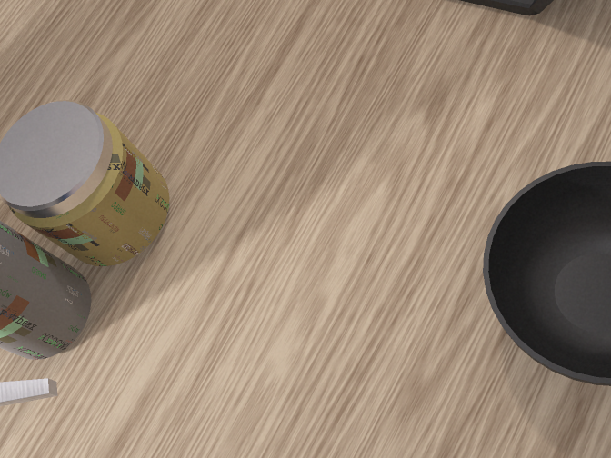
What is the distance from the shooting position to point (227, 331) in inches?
18.94

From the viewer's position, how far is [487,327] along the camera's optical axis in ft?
1.424

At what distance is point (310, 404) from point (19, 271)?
196 mm

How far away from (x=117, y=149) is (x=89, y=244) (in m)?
0.069

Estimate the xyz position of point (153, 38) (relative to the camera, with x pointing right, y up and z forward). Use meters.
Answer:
(-0.129, 0.161, 0.612)

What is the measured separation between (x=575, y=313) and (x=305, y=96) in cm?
24.8

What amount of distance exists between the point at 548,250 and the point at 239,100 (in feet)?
0.847

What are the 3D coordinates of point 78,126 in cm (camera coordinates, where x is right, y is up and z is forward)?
(-14.6, 6.6, 46.4)

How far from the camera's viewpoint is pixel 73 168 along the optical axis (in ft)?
1.478

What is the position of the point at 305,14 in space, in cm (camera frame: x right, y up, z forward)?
(0.0, 17.1, 57.6)

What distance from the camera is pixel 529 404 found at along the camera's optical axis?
1.344 feet

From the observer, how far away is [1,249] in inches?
16.80

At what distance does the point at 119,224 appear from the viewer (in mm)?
485

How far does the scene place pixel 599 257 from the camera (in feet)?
1.406

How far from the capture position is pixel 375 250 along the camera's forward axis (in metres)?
0.475

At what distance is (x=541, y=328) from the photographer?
416 millimetres

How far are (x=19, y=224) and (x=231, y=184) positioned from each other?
0.178m

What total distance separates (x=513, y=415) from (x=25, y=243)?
0.315 m
